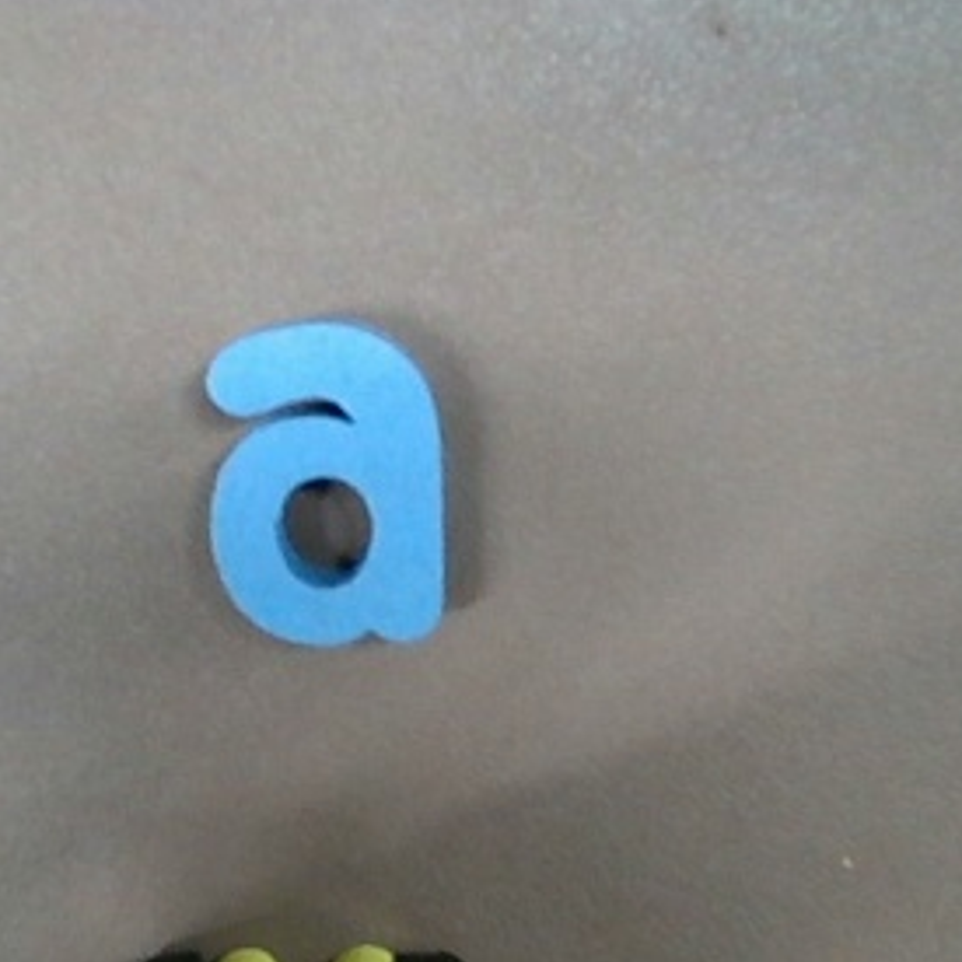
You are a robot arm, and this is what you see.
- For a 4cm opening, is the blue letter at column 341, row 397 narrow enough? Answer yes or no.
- yes
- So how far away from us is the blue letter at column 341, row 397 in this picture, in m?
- 0.136m.
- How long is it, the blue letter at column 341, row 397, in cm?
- Somewhere around 3.3cm.
